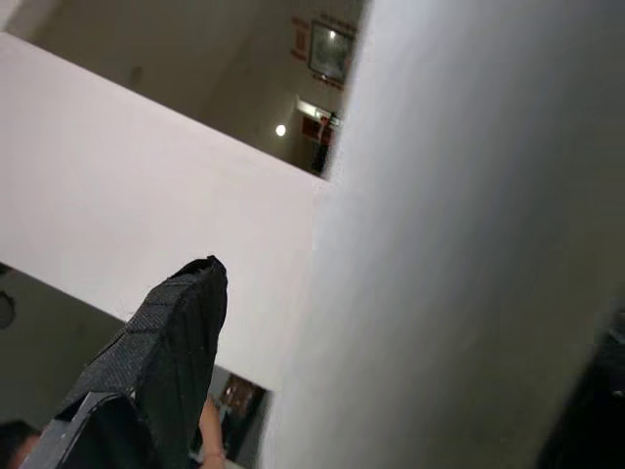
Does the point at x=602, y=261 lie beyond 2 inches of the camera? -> yes
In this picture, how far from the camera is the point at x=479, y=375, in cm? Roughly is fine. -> 7 centimetres
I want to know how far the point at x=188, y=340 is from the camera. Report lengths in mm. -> 78 millimetres
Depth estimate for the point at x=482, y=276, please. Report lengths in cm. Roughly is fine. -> 7 centimetres
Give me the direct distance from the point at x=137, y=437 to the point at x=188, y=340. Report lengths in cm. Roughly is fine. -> 2 centimetres
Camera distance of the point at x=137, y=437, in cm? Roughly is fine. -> 6 centimetres
